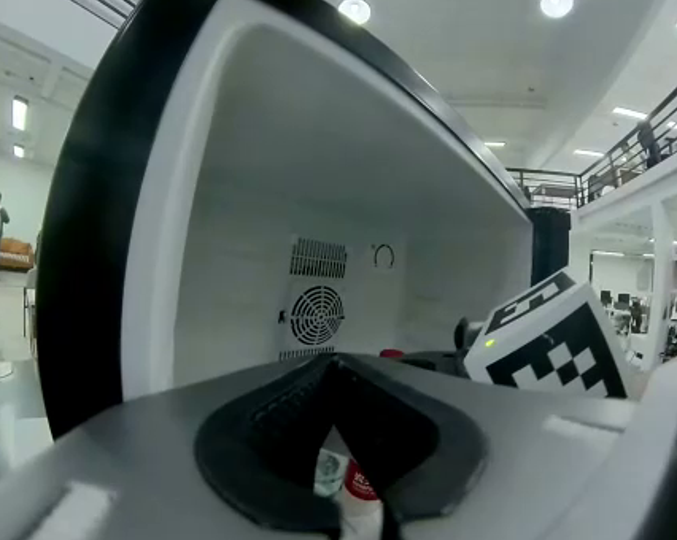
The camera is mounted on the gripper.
> farther from camera: the point at 259,234 or the point at 191,239?
A) the point at 259,234 B) the point at 191,239
A) the point at 259,234
> Work out how far the point at 259,234 is from the point at 221,192.
A) 1.1 inches B) 2.5 inches
B) 2.5 inches
> the point at 456,34 vs the point at 221,192, which is further away
A) the point at 221,192 B) the point at 456,34
B) the point at 456,34
> Is the camera closer to the point at 355,81 than to the point at 429,61?
A) No B) Yes
B) Yes
